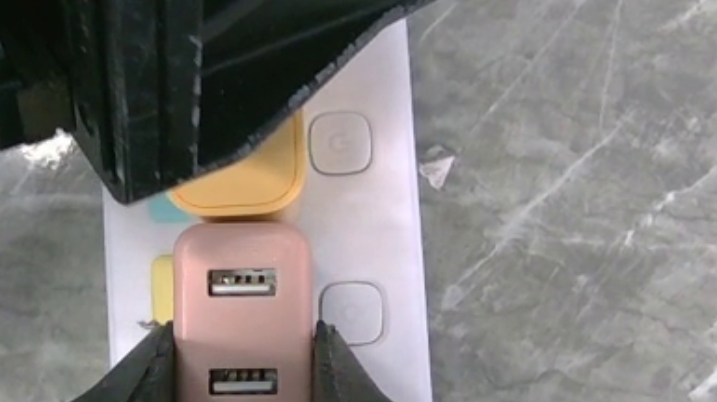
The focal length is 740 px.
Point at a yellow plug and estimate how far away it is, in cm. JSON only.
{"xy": [254, 187], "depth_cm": 13.6}
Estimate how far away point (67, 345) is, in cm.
20.9
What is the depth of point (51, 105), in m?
0.090
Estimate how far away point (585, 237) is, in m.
0.207
